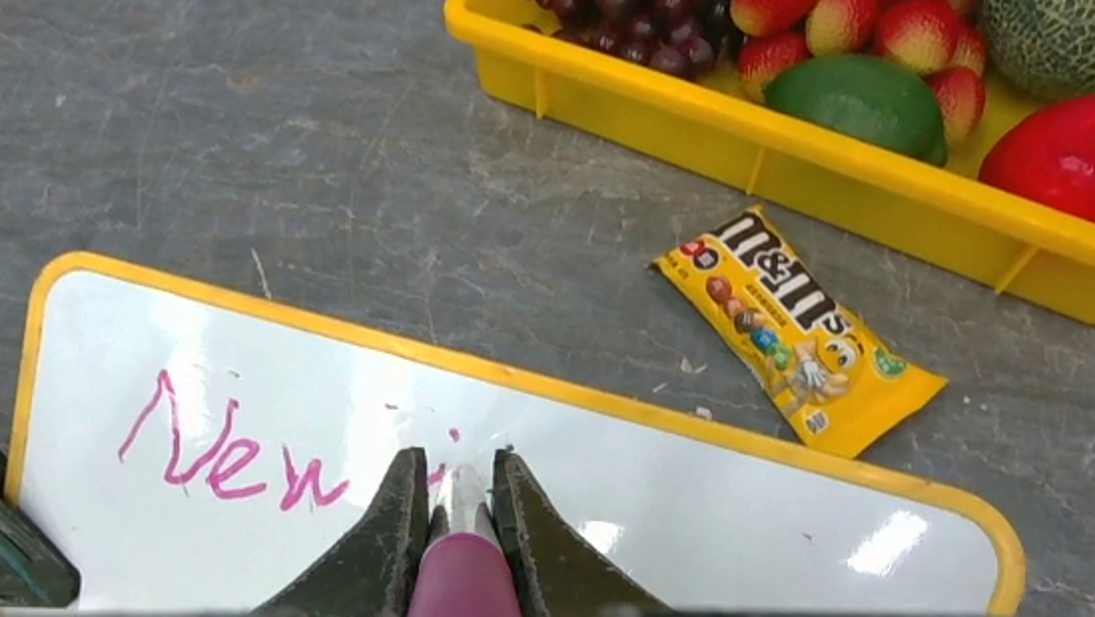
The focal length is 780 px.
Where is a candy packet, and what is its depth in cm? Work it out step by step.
Location: (830, 376)
Endpoints: (700, 236), (891, 427)
Span in pixels = sqrt((891 - 700)^2 + (427 - 236)^2) = 270 px
Real span: about 12.3 cm
Distance = focal length * real span / span in pixels = 780 * 12.3 / 270 = 35.5 cm
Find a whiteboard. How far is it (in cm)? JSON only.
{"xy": [206, 432], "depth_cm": 24.3}
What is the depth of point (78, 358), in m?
0.25
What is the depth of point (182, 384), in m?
0.24
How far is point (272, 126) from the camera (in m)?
0.47
